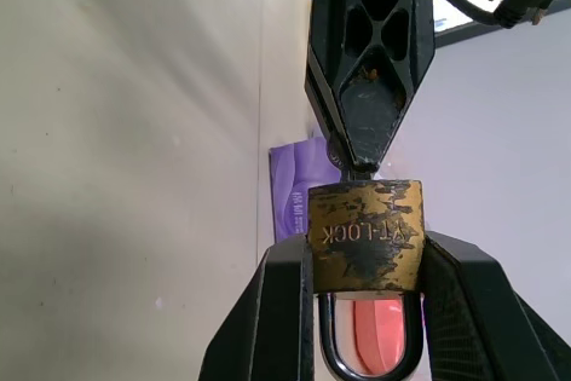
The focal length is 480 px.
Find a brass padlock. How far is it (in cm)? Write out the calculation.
Position in the image: (367, 237)
Endpoints: (307, 237), (425, 237)
Span in pixels = 425 - 307 = 118 px
Actual span ~ 2.4 cm
Distance from the camera = focal length * actual span / span in pixels = 480 * 2.4 / 118 = 9.8 cm
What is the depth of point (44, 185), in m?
0.152
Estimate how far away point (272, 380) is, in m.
0.061
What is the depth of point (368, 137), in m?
0.104
